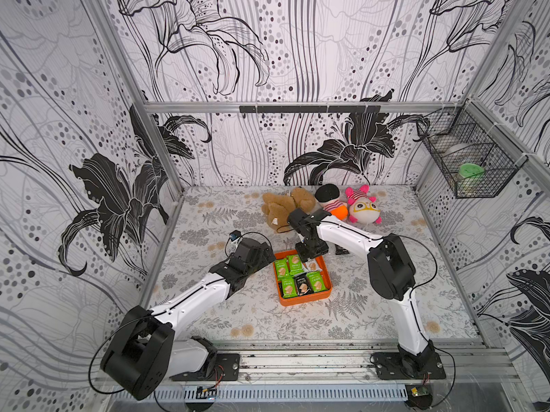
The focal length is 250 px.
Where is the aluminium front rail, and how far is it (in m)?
(300, 360), 0.768 m
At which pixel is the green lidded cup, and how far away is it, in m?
(468, 184), 0.833 m
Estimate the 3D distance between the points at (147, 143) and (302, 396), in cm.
103.8
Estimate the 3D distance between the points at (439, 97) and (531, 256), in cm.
60.8
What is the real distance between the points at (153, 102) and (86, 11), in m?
0.29
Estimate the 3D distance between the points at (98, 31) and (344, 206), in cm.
101.6
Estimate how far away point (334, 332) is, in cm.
81.8
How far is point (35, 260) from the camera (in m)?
0.56
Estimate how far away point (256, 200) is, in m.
1.19
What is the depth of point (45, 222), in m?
0.58
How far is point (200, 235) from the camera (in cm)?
106.6
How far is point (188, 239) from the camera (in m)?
1.06
